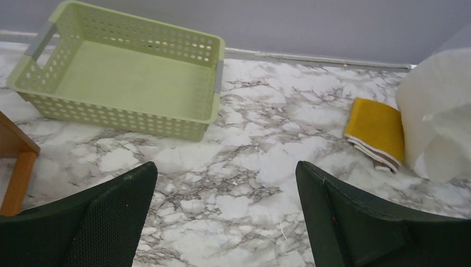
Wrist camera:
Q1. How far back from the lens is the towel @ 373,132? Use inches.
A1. The camera is 21.0 in from the towel @ 373,132.

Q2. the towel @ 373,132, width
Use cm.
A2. I'd say 12.9 cm.

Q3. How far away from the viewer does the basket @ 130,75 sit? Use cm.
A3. Roughly 47.8 cm from the viewpoint.

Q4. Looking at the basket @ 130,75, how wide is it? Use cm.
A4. It's about 29.8 cm across.

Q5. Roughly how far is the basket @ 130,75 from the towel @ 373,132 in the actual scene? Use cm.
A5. 53.3 cm

